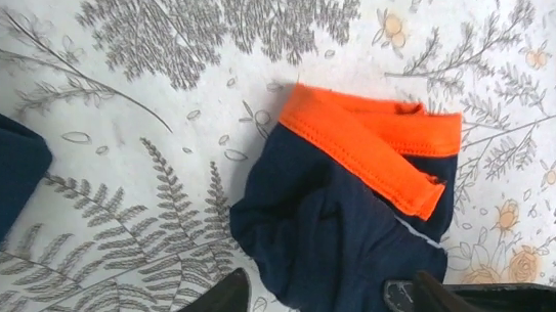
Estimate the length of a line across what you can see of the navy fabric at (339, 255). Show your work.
True size ≈ 5.8 cm
Edges: (299, 310), (380, 199)
Apparent size = √((380 − 299)² + (310 − 199)²) = 137 px
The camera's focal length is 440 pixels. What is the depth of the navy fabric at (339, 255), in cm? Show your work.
Depth = focal length × true size ÷ apparent size = 440 × 5.8 ÷ 137 = 18.6 cm
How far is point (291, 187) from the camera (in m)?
0.183
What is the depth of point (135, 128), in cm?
17.1
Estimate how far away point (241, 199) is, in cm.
18.6
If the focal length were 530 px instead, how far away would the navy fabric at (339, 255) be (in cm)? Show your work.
Depth = focal length × true size ÷ apparent size = 530 × 5.8 ÷ 137 = 22.4 cm
